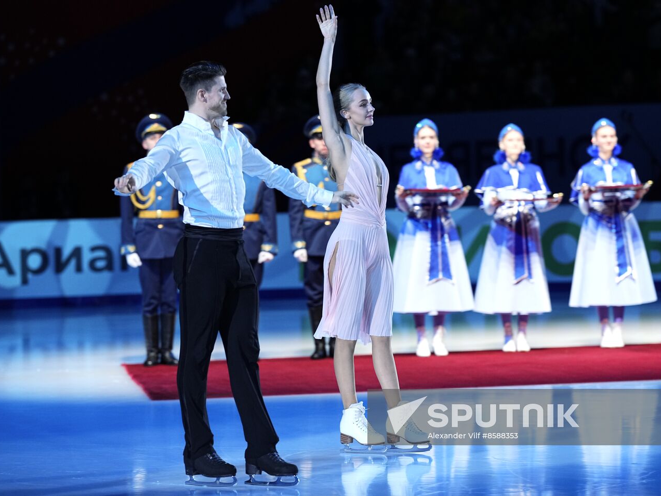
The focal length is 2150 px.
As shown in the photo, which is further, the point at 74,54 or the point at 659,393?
the point at 74,54

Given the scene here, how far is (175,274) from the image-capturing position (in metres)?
9.32

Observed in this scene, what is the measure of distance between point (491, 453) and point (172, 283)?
21.8ft

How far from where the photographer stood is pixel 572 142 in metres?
28.5

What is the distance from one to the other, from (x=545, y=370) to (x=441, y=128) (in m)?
13.9

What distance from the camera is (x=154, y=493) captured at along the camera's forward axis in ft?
29.8

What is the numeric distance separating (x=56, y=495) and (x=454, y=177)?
8.84 m

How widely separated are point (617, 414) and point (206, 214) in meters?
3.80

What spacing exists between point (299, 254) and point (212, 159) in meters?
7.88

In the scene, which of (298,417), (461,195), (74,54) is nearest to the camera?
(298,417)

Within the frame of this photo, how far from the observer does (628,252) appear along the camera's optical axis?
18019 mm

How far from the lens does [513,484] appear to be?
9207 millimetres

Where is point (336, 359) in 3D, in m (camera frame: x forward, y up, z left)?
(10.61, -0.55, -0.03)

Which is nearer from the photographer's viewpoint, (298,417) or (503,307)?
(298,417)

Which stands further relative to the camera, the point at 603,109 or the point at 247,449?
the point at 603,109

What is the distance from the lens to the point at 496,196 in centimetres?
1756

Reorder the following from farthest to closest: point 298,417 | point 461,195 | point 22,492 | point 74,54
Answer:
point 74,54 > point 461,195 > point 298,417 > point 22,492

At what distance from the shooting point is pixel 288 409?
42.5ft

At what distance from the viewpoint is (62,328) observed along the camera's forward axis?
2259 centimetres

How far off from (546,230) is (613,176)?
29.4 ft

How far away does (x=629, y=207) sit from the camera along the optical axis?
1793cm

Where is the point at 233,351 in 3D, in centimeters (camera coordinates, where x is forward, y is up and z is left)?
(938, -45, 42)

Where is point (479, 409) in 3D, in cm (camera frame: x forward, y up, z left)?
(1225, -92, -85)
